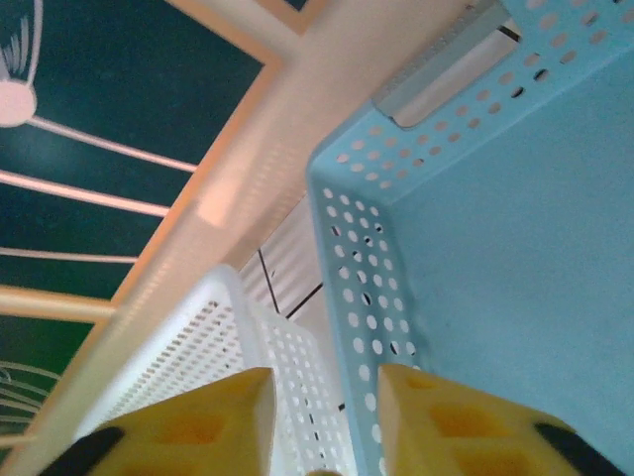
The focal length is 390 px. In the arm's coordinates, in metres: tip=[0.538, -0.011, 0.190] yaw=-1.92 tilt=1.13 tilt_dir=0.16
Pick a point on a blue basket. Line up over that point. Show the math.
Blue basket: pixel (482, 273)
Spot straight below the gripper: (560, 405)
Gap right in the picture ≈ -0.023 m
Gap up in the picture ≈ 0.077 m
Picture right, in the arm's axes = (cos(yaw), sin(yaw)) = (cos(-1.92), sin(-1.92)) = (-0.342, -0.940)
Picture up, in the arm's axes = (-sin(yaw), cos(yaw)) = (0.940, -0.342)
Move = gap right × picture right + gap up × picture up = -0.023 × (-0.342, -0.940) + 0.077 × (0.940, -0.342) = (0.080, -0.005) m
Goal = tip + move = (0.538, -0.011) + (0.080, -0.005) = (0.618, -0.016) m
Distance to move = √(0.080² + (-0.005)²) = 0.080 m
Lined up to begin with (within 0.02 m)? 0.080 ≥ 0.02, so no
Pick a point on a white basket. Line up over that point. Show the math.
White basket: pixel (219, 334)
Spot straight below the gripper: (560, 405)
Gap right in the picture ≈ -0.229 m
Gap up in the picture ≈ 0.066 m
Picture right, in the arm's axes = (cos(yaw), sin(yaw)) = (cos(-1.92), sin(-1.92)) = (-0.342, -0.940)
Picture up, in the arm's axes = (-sin(yaw), cos(yaw)) = (0.940, -0.342)
Move = gap right × picture right + gap up × picture up = -0.229 × (-0.342, -0.940) + 0.066 × (0.940, -0.342) = (0.140, 0.193) m
Goal = tip + move = (0.538, -0.011) + (0.140, 0.193) = (0.678, 0.182) m
Distance to move = √(0.140² + 0.193²) = 0.238 m
Lined up to begin with (within 0.02 m)? 0.238 ≥ 0.02, so no
